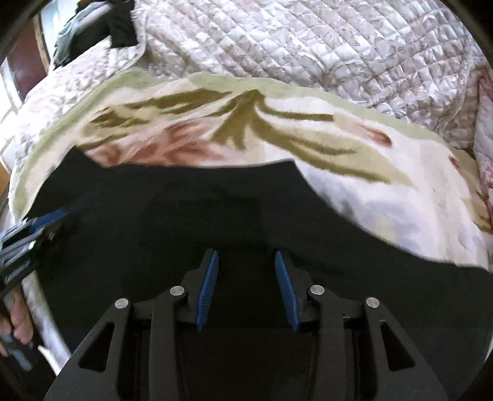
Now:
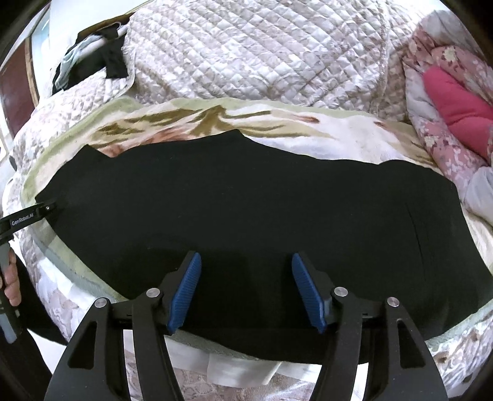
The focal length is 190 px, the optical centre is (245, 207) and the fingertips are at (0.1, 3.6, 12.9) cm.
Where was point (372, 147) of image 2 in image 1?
[451, 210]
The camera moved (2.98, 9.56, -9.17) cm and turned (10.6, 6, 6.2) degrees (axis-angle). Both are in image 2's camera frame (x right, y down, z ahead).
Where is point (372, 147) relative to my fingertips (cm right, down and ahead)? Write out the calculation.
Match in image 1: (451, 210)
Lens distortion: too large to triangulate
Depth by eye ~ 23.2 cm
Right of the camera ~ 19.4 cm
Down from the camera ~ -9.1 cm
From the fingertips = (right, down, depth) - fingertips = (19.4, -9.1, 23.2) - (0.1, 3.6, 12.9) = (19.3, -12.7, 10.3) cm
Between the fingers? no
